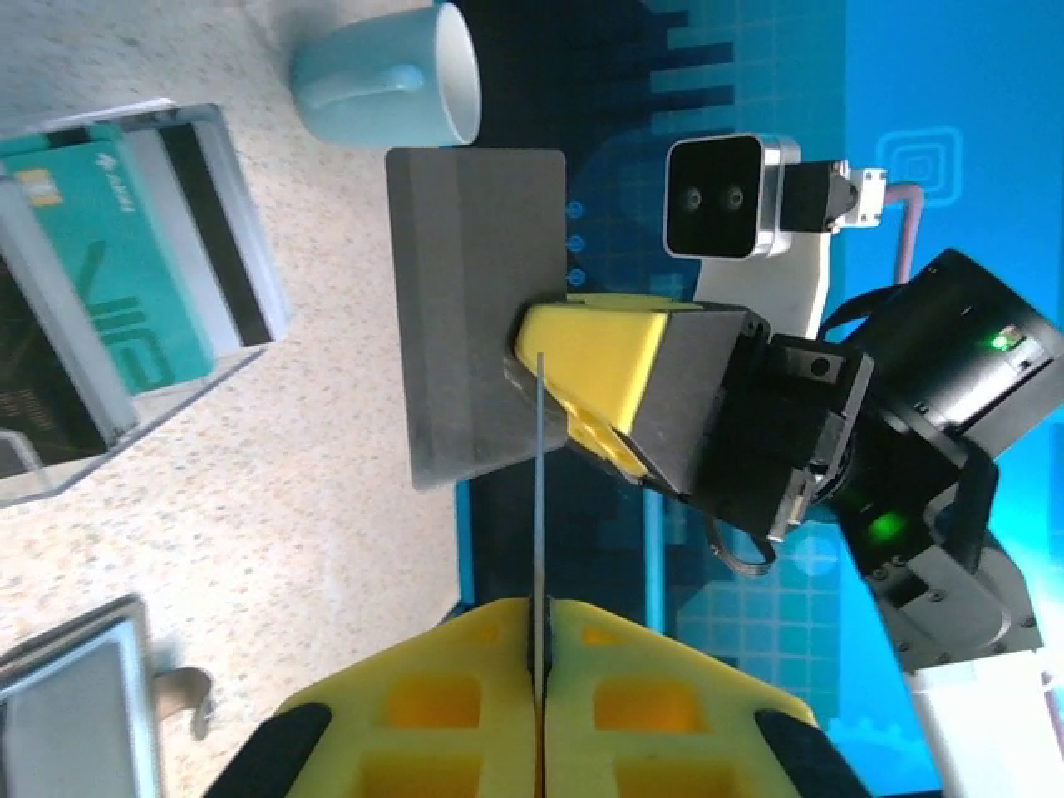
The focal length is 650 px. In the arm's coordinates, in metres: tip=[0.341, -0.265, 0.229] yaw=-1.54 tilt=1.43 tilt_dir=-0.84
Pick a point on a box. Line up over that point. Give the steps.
Box: pixel (250, 216)
Where the gripper would land: left of the image
Gap right in the image ≈ 0.102 m
Gap up in the image ≈ 0.133 m
Image right, in the arm's axes = (cos(yaw), sin(yaw)) = (cos(-1.54), sin(-1.54)) = (0.031, -1.000)
Image up, in the arm's axes = (-sin(yaw), cos(yaw)) = (1.000, 0.031)
Move = gap right * image right + gap up * image up = 0.102 * (0.031, -1.000) + 0.133 * (1.000, 0.031) = (0.136, -0.098) m
Target = tip + move = (0.341, -0.265) + (0.136, -0.098) = (0.477, -0.363) m
Distance to move = sqrt(0.136^2 + (-0.098)^2) = 0.168 m
Lined up to begin with (within 0.02 m)? 0.168 >= 0.02, so no
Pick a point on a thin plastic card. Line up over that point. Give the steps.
Thin plastic card: pixel (474, 300)
Where the gripper would land: left of the image
Gap right in the image ≈ 0.055 m
Gap up in the image ≈ 0.074 m
Image right, in the arm's axes = (cos(yaw), sin(yaw)) = (cos(-1.54), sin(-1.54)) = (0.031, -1.000)
Image up, in the arm's axes = (-sin(yaw), cos(yaw)) = (1.000, 0.031)
Move = gap right * image right + gap up * image up = 0.055 * (0.031, -1.000) + 0.074 * (1.000, 0.031) = (0.076, -0.053) m
Target = tip + move = (0.341, -0.265) + (0.076, -0.053) = (0.417, -0.318) m
Distance to move = sqrt(0.076^2 + (-0.053)^2) = 0.093 m
Lined up to begin with (within 0.02 m)? 0.093 >= 0.02, so no
